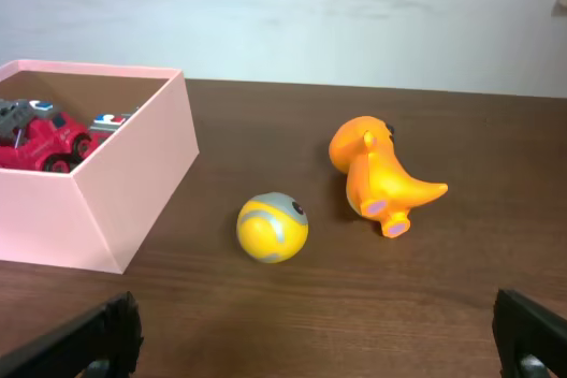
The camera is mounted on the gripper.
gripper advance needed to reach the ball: 16.6cm
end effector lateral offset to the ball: 2.8cm to the left
